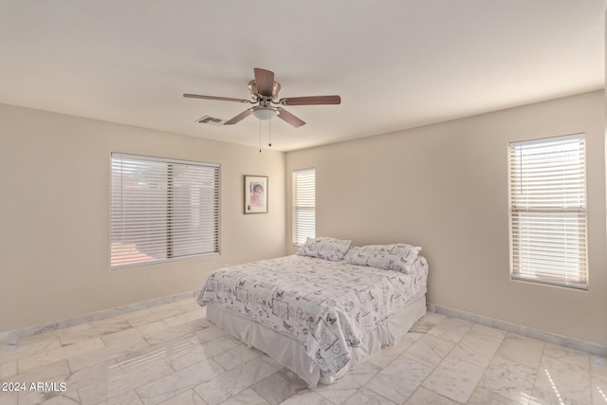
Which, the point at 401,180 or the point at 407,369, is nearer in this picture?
the point at 407,369

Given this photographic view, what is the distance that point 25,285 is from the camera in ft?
10.2

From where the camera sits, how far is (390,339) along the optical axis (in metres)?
2.93

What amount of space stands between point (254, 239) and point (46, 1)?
13.6 ft

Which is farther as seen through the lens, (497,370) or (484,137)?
(484,137)

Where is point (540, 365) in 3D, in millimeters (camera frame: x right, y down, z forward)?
(2121, 1462, 2545)

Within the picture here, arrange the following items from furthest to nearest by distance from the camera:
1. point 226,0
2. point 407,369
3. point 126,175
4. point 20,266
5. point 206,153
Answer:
point 206,153 → point 126,175 → point 20,266 → point 407,369 → point 226,0

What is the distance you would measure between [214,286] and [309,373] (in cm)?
160

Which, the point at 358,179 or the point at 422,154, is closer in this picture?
the point at 422,154

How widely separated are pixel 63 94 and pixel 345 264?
370cm

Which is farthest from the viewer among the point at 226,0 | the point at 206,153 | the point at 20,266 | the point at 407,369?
the point at 206,153

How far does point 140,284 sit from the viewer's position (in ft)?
13.0

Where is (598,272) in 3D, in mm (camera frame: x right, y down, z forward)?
(2831, 673, 2721)

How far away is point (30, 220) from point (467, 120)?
5.23 meters

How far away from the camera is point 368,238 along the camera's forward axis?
14.9ft

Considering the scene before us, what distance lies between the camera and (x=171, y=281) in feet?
13.9

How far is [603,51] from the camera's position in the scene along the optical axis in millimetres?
2062

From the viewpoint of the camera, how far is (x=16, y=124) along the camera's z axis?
307 centimetres

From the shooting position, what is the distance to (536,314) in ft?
10.0

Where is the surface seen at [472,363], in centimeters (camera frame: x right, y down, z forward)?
(154, 147, 259)

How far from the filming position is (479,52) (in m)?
2.08

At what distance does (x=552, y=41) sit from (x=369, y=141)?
2.66 m

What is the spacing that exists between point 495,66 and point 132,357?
4.11 metres
